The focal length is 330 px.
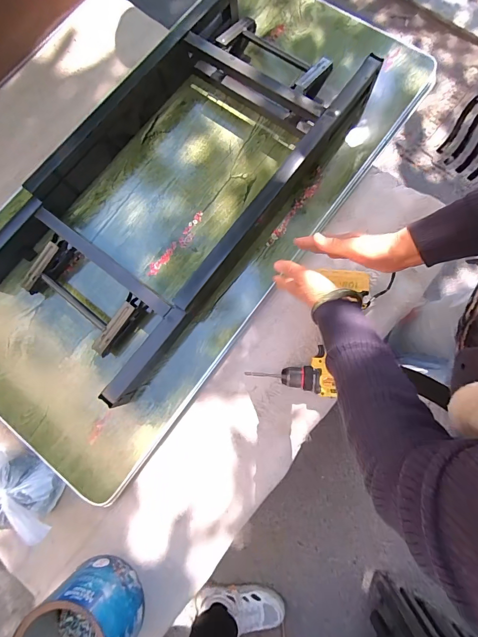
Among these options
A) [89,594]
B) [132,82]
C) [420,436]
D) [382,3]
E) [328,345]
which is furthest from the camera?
[382,3]

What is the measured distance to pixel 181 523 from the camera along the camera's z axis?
660 mm

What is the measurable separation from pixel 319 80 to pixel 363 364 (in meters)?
0.64

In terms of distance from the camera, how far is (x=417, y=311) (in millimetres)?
723

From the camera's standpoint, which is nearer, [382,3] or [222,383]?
[222,383]

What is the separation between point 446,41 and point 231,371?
73.97 inches

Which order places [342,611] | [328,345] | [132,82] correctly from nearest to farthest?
[328,345] → [132,82] → [342,611]

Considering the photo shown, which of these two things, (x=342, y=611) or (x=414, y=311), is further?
(x=342, y=611)

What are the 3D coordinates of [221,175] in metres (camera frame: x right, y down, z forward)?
(-0.038, -0.321, 0.712)

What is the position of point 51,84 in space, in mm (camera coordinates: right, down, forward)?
(-489, -614, 821)

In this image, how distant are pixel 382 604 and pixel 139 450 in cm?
100.7

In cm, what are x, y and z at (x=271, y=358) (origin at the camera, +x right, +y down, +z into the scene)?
(6.8, 8.0, 69.8)

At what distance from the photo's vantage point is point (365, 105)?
70.4cm

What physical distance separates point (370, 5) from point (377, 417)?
81.02 inches

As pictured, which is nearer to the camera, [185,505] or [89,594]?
[89,594]

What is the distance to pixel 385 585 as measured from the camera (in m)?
1.13

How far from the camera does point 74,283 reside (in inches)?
28.88

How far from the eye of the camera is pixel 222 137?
28.65 inches

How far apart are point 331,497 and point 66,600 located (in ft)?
2.97

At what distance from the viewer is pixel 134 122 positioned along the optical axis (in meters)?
0.72

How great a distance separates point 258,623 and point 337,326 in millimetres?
1195

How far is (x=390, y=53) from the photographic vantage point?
0.72m

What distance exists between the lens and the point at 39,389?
677mm
